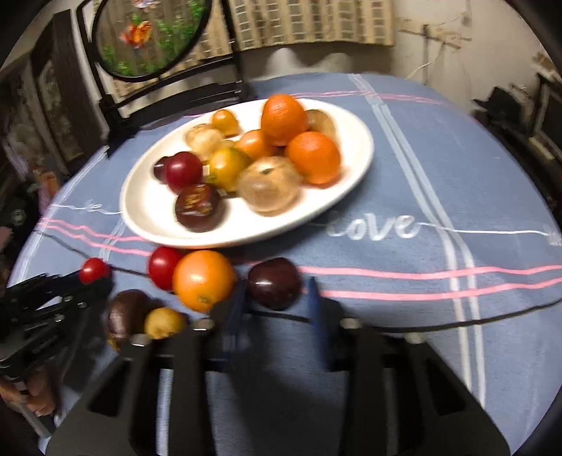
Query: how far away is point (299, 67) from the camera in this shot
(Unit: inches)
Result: 30.4 inches
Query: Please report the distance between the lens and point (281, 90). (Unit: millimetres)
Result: 363 millimetres
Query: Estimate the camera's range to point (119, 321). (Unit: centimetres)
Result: 8.7 centimetres
